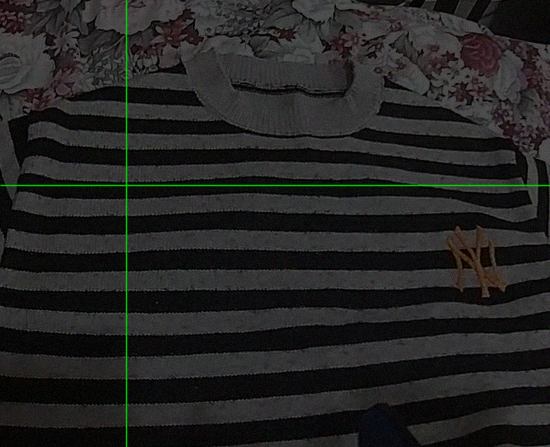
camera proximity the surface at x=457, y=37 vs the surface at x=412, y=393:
surface at x=412, y=393
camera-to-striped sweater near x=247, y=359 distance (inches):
12.2
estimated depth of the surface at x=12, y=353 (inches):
10.7
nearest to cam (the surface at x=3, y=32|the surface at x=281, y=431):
surface at x=281, y=431
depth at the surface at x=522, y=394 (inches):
12.8
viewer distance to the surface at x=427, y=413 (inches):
12.1
